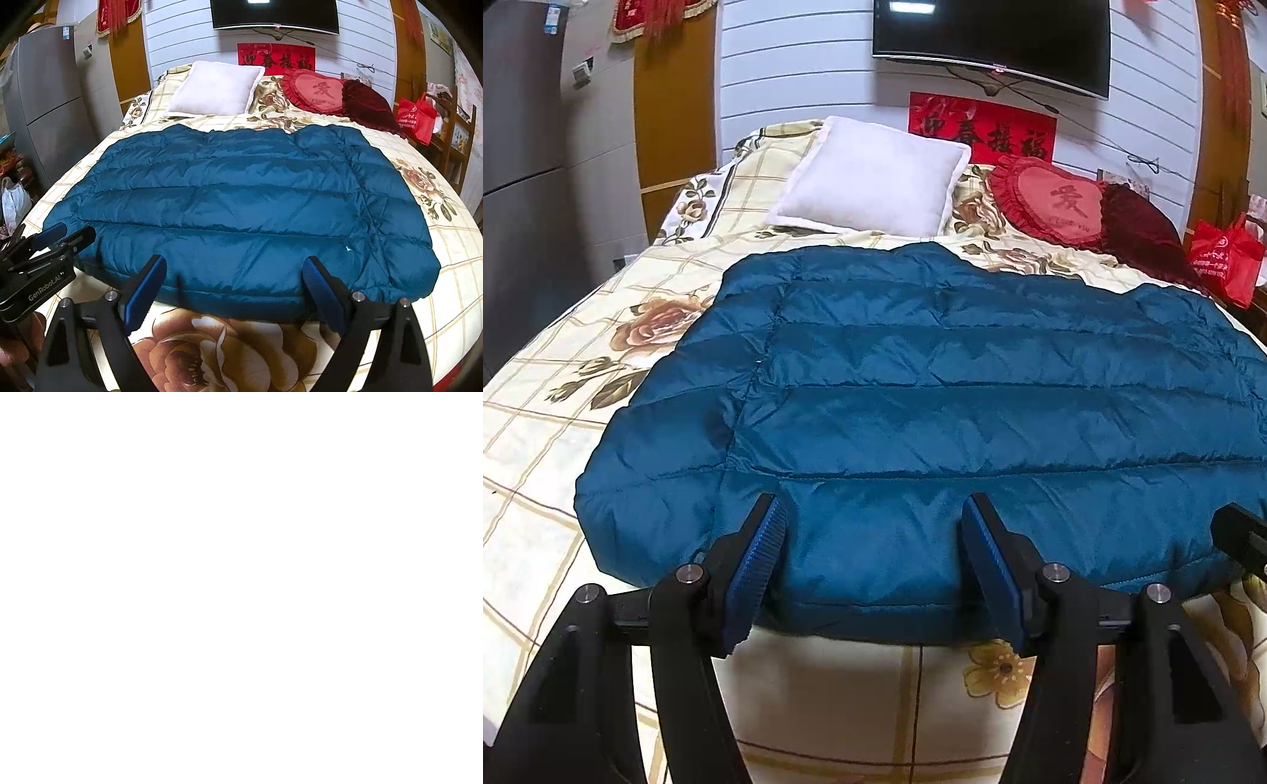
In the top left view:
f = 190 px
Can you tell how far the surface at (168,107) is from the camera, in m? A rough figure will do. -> Roughly 0.77 m from the viewpoint.
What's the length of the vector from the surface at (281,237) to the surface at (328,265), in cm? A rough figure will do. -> It comes to 5 cm.
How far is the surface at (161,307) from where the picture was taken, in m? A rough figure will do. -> 0.17 m, roughly.
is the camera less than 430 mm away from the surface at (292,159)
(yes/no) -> yes
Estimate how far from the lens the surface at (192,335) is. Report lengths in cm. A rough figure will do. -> It's 15 cm away.
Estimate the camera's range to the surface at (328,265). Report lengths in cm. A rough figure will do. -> 13 cm from the camera.
